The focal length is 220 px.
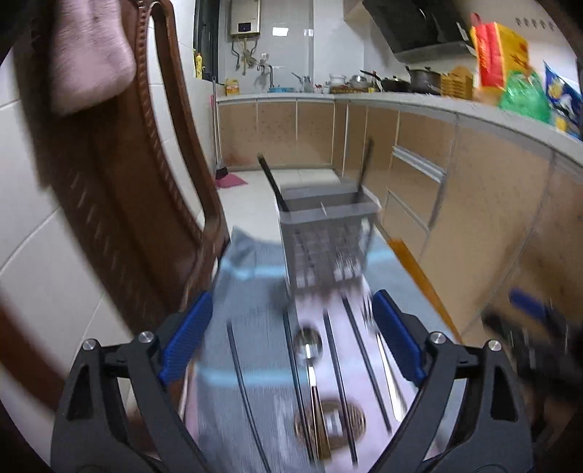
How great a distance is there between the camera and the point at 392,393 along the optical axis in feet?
0.660

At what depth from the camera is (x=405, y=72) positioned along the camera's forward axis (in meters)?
1.390

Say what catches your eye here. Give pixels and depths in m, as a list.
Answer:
- caddy [328,233]: 0.299 m
- spoon [308,344]: 0.273 m

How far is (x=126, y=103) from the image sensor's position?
159 millimetres

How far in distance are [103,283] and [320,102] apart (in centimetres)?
220.3

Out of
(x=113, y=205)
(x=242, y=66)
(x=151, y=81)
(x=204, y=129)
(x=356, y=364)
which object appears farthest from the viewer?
(x=242, y=66)

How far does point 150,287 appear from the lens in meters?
0.179

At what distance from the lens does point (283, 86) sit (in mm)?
2146

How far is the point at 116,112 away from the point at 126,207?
9.7 cm

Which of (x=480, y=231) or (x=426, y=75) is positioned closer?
(x=480, y=231)

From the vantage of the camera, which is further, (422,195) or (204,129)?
(204,129)

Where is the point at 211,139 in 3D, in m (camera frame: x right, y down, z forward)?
(-0.678, -0.768, 1.702)

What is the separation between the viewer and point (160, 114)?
32.80 inches

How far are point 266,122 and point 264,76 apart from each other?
728 mm

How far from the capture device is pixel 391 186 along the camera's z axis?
107.3 cm

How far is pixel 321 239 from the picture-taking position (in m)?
0.303

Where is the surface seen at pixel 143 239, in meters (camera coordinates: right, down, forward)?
(-0.145, 0.009, 0.184)

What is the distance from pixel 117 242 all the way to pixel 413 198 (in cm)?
100.9
